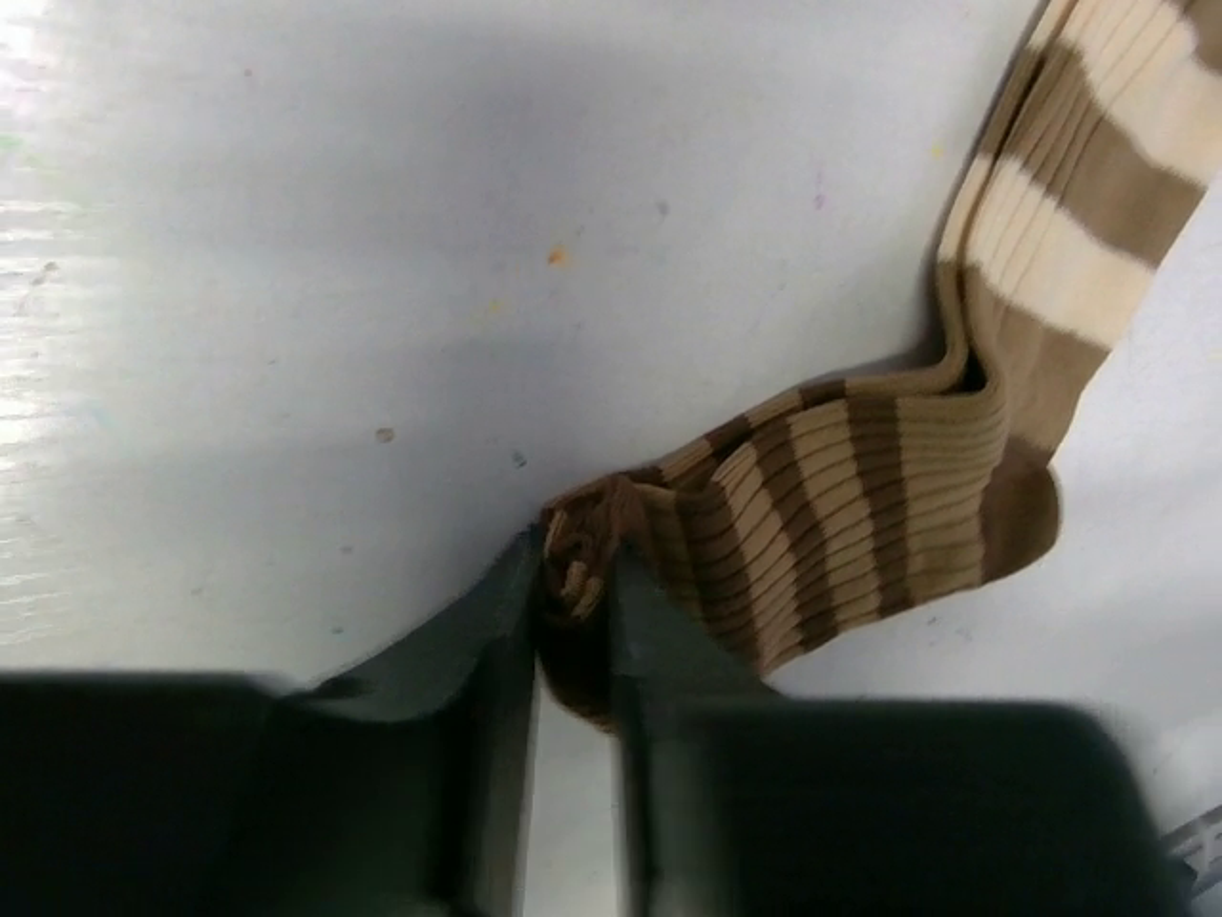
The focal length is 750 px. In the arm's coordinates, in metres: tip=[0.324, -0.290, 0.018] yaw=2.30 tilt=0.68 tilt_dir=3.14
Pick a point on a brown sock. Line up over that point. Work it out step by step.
Brown sock: at (850, 501)
Where the gripper would land: (578, 552)
Offset right in the image ≈ 0.067 m
Offset up in the image ≈ -0.001 m
Image right, in the arm's axes = (cos(yaw), sin(yaw)) = (cos(2.30), sin(2.30)) = (-0.666, 0.746)
Image up, in the arm's axes = (-sin(yaw), cos(yaw)) = (-0.746, -0.666)
Move = offset right · image right + offset up · image up = 0.067 · (-0.666, 0.746) + (-0.001) · (-0.746, -0.666) = (-0.044, 0.051) m
Target = tip + move = (0.324, -0.290) + (-0.044, 0.051) = (0.280, -0.239) m
Distance to move = √((-0.044)² + 0.051²) = 0.067 m
Lined up before moving (within 0.02 m)? 0.067 ≥ 0.02, so no
